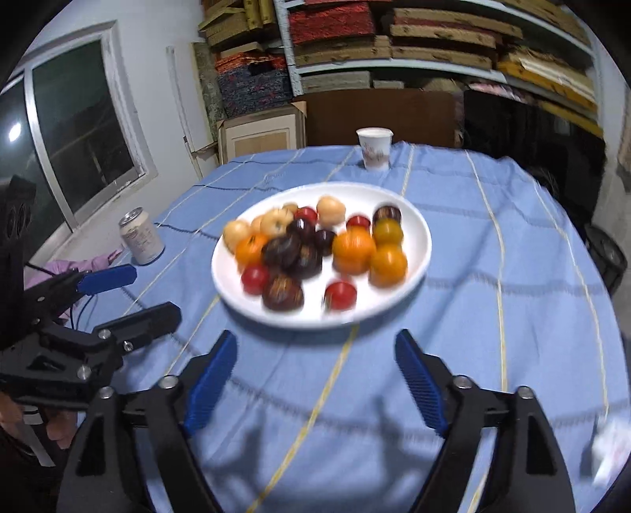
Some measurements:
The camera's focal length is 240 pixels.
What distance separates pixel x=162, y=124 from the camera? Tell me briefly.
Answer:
Along the camera's viewing axis, pixel x=162, y=124 is 41.4 inches out.
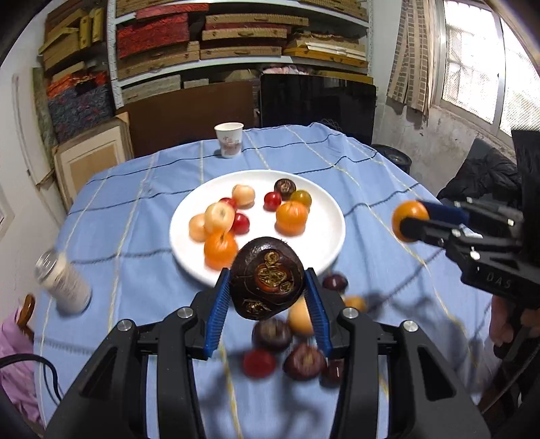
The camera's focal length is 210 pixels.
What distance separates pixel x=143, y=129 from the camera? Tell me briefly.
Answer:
Along the camera's viewing axis, pixel x=143, y=129 is 41.0 inches out.
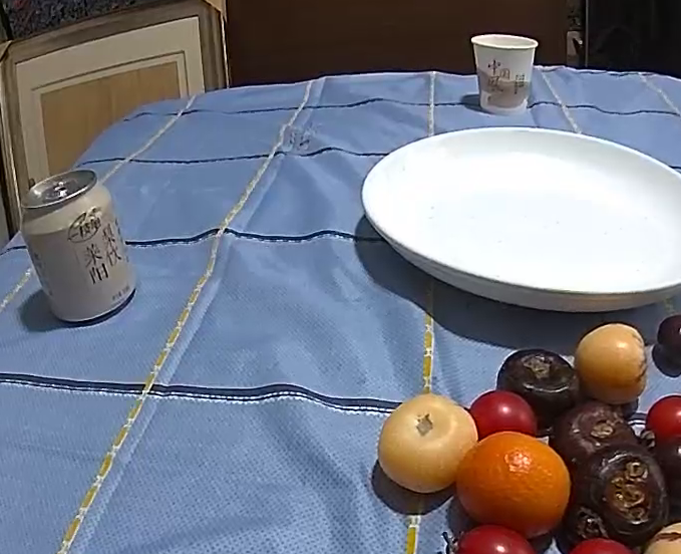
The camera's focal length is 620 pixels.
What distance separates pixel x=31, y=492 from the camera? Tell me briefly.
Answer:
Along the camera's viewing axis, pixel x=31, y=492 is 10.8 inches out.
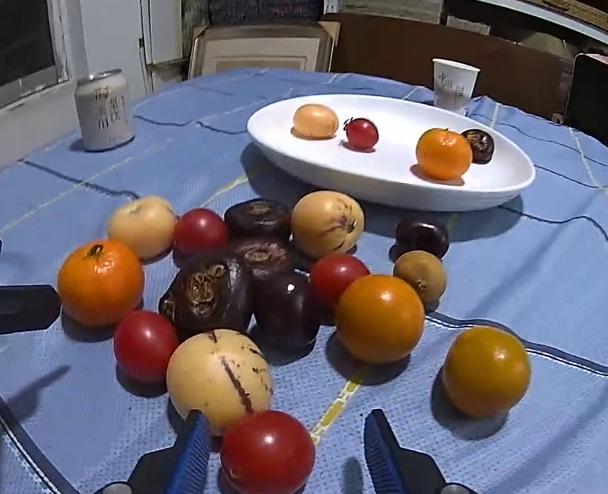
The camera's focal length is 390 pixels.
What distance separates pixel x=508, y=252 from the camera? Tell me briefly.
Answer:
Along the camera's viewing axis, pixel x=508, y=252 is 9.7 inches out.
